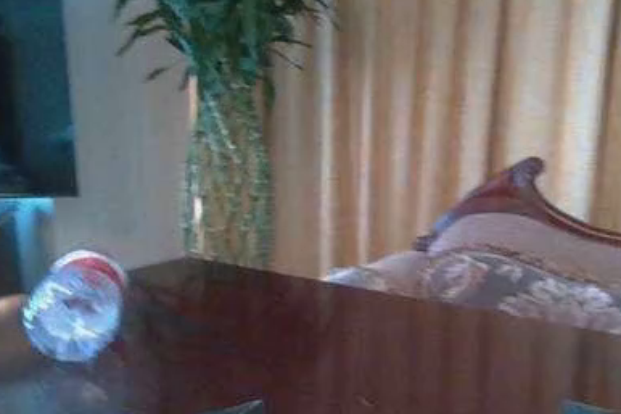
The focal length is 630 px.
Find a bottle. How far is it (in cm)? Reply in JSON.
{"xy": [74, 311], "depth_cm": 48.2}
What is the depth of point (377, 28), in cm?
245.1
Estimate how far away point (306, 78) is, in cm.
263.3
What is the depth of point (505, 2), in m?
2.199
